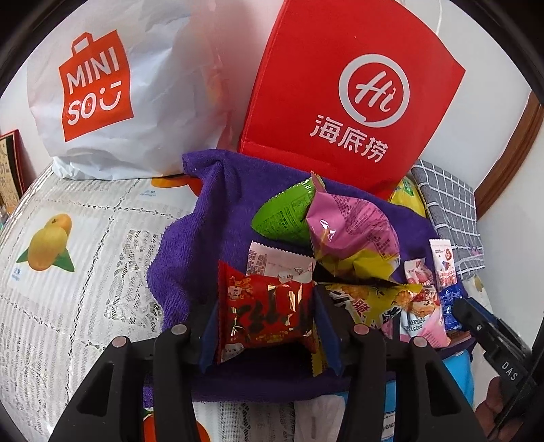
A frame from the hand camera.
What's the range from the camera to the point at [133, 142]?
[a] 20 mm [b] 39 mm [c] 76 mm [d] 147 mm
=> [d]
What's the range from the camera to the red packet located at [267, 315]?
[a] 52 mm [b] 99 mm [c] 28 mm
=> [b]
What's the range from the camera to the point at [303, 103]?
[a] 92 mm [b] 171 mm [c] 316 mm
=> [b]
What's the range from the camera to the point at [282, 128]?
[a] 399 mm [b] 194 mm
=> [b]
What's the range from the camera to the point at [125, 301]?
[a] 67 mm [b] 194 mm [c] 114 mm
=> [c]
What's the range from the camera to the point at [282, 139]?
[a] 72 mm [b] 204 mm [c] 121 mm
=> [b]
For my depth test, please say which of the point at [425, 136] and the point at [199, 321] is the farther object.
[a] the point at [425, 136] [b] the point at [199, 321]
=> [a]
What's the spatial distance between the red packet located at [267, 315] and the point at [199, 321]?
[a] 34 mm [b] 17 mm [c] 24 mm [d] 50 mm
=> [a]
